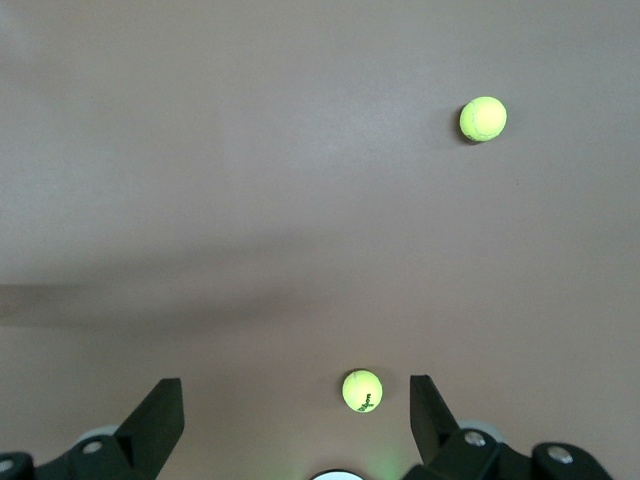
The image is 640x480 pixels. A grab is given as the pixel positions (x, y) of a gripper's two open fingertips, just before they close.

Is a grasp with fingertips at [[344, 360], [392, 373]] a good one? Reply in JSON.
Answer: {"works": false, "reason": "misses"}

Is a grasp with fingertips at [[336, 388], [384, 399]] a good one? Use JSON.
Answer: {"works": true}

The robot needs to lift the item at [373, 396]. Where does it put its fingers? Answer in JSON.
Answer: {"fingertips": [[337, 393], [386, 383]]}

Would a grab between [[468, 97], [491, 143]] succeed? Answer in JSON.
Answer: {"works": true}

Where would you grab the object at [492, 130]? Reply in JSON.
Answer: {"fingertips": [[473, 93], [486, 146]]}

